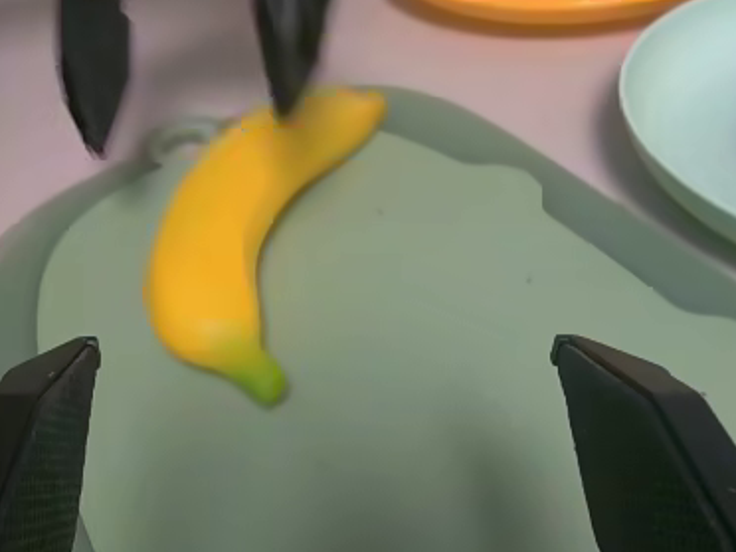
So how far away from us is the spot at pixel (412, 24) in this picture?
405 millimetres

what depth is the spot at pixel (256, 467) at
223 millimetres

If I'm looking through this camera, how far away is the spot at pixel (653, 509)?
97 millimetres

Say the depth of the spot at pixel (495, 143).
323 millimetres

What's the camera's distance to the spot at pixel (192, 258)?
247 millimetres

